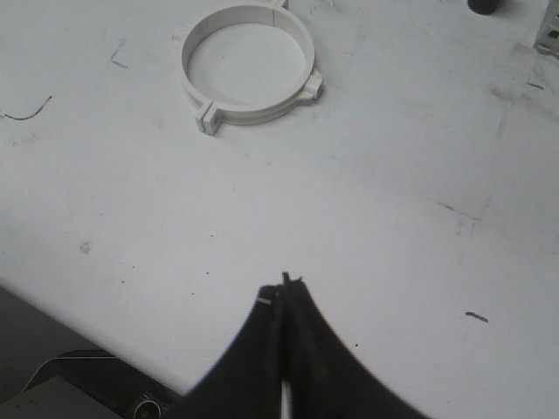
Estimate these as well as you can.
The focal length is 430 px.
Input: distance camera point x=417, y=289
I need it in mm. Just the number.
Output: 314
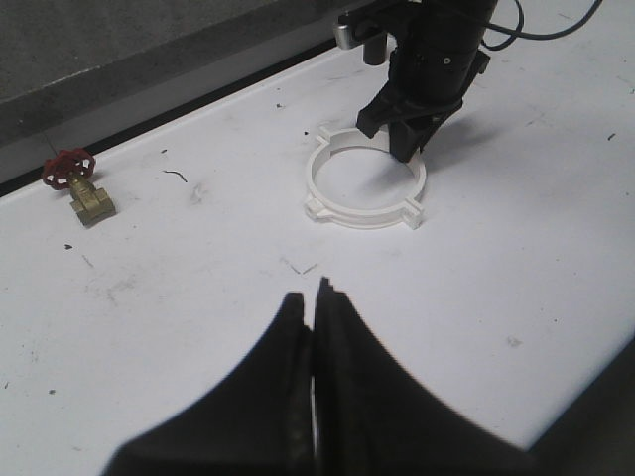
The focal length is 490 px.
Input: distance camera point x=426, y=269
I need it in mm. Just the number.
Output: 427
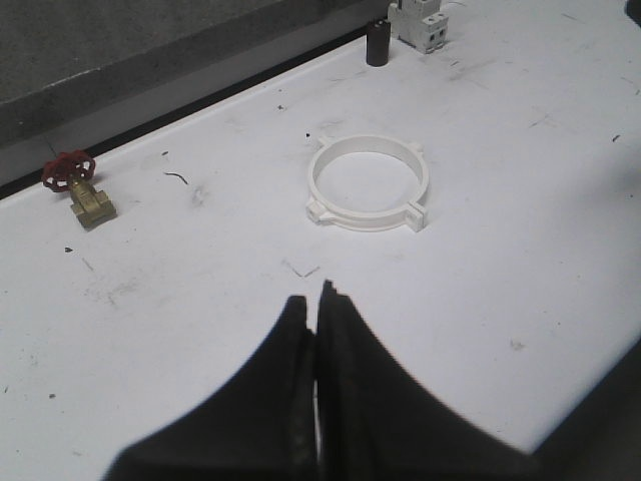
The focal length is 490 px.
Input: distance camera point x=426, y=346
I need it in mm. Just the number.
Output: 383
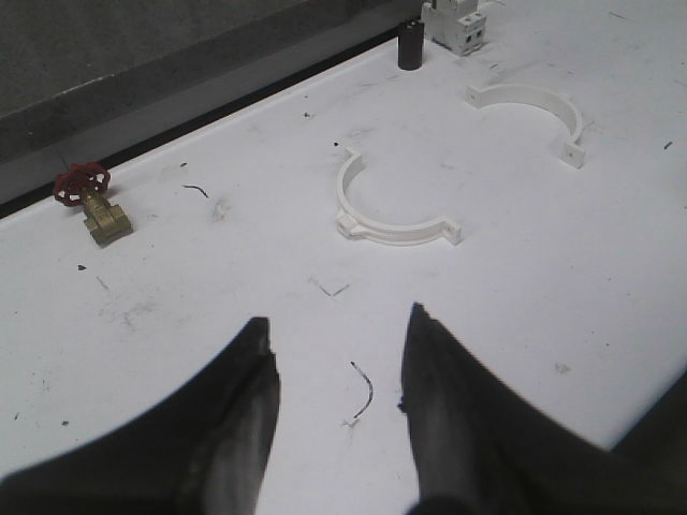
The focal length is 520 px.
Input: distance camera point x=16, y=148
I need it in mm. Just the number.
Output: 486
